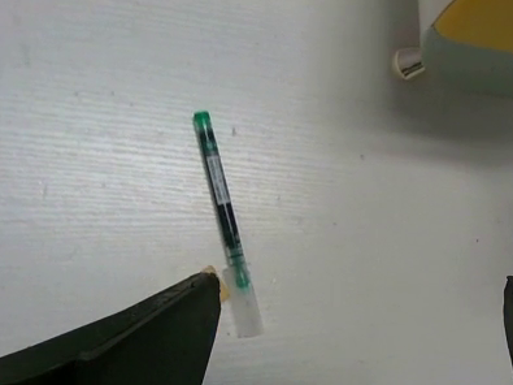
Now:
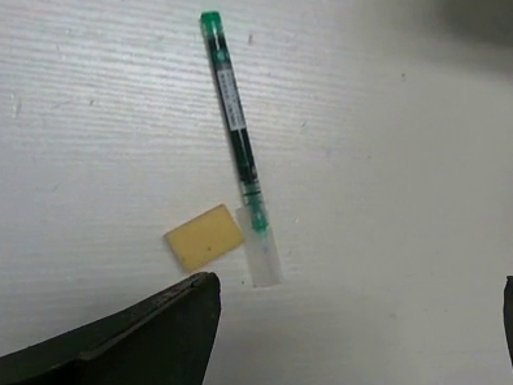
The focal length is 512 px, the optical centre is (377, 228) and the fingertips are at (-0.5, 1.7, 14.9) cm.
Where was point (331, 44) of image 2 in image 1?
[300, 134]
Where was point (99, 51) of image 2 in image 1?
[111, 145]
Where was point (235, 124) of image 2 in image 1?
[221, 199]
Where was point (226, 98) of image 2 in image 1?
[214, 179]
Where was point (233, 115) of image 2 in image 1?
[219, 192]
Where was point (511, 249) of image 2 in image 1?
[467, 299]
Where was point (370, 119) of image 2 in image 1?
[335, 192]
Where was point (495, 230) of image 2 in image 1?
[451, 283]
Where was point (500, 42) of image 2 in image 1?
[442, 127]
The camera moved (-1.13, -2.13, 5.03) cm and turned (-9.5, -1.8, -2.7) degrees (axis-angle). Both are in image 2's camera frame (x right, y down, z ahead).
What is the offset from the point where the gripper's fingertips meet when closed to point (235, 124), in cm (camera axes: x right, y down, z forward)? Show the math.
Same point in image 1: (221, 199)
Lens distortion: small
With the camera's turn undone = (221, 199) rotated by (9.5, 1.8, 2.7) degrees = (238, 106)
Disparity in y = 106 - 124 = -18 px
Pixels from centre = 106 - 228 = -122 px
Depth = (focal length × move down - pixels from centre × move ahead) / disparity = (512 × (-2.13) - (-122) × 5.03) / (-18) = (-1090.56 - (-613.66)) / (-18) = -476.9 / (-18) = 26.5 cm
Right of the camera = (x - centre x) × depth / focal length = (235 - 377) × 26.5 / 512 = -7.3 cm
Down from the camera = (y - centre y) × depth / focal length = (124 - 228) × 26.5 / 512 = -5.4 cm
From the fingertips = (right, down, depth) - fingertips = (-7.3, -5.4, 26.5) - (-0.5, 1.7, 14.9) = (-6.8, -7.1, 11.6) cm
Would closing now pinch that exact spot? no
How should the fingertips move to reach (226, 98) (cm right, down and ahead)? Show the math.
Same point in image 1: (214, 179)
Lens distortion: small, but the shift is too small to rely on once the turn is undone
Depth by eye ≈ 25.6 cm
Right of the camera = (x - centre x) × depth / focal length = (226 - 377) × 25.6 / 512 = -7.6 cm
Down from the camera = (y - centre y) × depth / focal length = (98 - 228) × 25.6 / 512 = -6.5 cm
From the fingertips = (right, down, depth) - fingertips = (-7.6, -6.5, 25.6) - (-0.5, 1.7, 14.9) = (-7.1, -8.2, 10.7) cm
Would closing now pinch that exact spot? no
